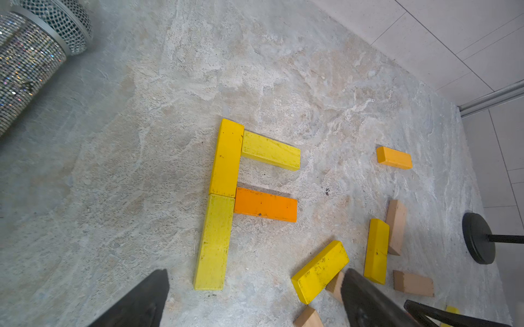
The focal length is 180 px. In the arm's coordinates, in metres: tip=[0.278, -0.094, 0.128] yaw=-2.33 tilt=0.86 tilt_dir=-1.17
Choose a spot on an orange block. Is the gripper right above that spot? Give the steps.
Orange block: pixel (253, 203)
Where the gripper would land: (211, 254)
Offset right in the picture ≈ 0.045 m
Offset up in the picture ≈ 0.050 m
Picture right, in the arm's axes = (cos(yaw), sin(yaw)) = (cos(-2.33), sin(-2.33)) = (-0.688, -0.725)
Picture up, in the arm's axes = (-sin(yaw), cos(yaw)) = (0.725, -0.688)
Move = offset right * picture right + offset up * picture up = 0.045 * (-0.688, -0.725) + 0.050 * (0.725, -0.688) = (0.005, -0.067) m
Target = tip + move = (0.278, -0.094) + (0.005, -0.067) = (0.283, -0.161) m
Distance to move = sqrt(0.005^2 + (-0.067)^2) = 0.067 m
Lined up (within 0.02 m)? 0.067 >= 0.02, so no
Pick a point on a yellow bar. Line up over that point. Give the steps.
Yellow bar: pixel (210, 275)
Where the gripper would land: (211, 254)
Offset right in the picture ≈ 0.000 m
Offset up in the picture ≈ -0.018 m
Picture right, in the arm's axes = (cos(yaw), sin(yaw)) = (cos(-2.33), sin(-2.33)) = (-0.688, -0.725)
Picture up, in the arm's axes = (-sin(yaw), cos(yaw)) = (0.725, -0.688)
Move = offset right * picture right + offset up * picture up = 0.000 * (-0.688, -0.725) + (-0.018) * (0.725, -0.688) = (-0.013, 0.012) m
Target = tip + move = (0.278, -0.094) + (-0.013, 0.012) = (0.265, -0.082) m
Distance to move = sqrt((-0.013)^2 + 0.012^2) = 0.018 m
Lined up already (within 0.02 m)? 0.018 < 0.02, so yes
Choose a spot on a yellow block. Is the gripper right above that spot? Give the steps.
Yellow block: pixel (310, 281)
Where the gripper would land: (211, 254)
Offset right in the picture ≈ 0.120 m
Offset up in the picture ≈ -0.034 m
Picture right, in the arm's axes = (cos(yaw), sin(yaw)) = (cos(-2.33), sin(-2.33)) = (-0.688, -0.725)
Picture up, in the arm's axes = (-sin(yaw), cos(yaw)) = (0.725, -0.688)
Move = offset right * picture right + offset up * picture up = 0.120 * (-0.688, -0.725) + (-0.034) * (0.725, -0.688) = (-0.107, -0.064) m
Target = tip + move = (0.278, -0.094) + (-0.107, -0.064) = (0.171, -0.158) m
Distance to move = sqrt((-0.107)^2 + (-0.064)^2) = 0.125 m
Lined up (within 0.02 m)? 0.125 >= 0.02, so no
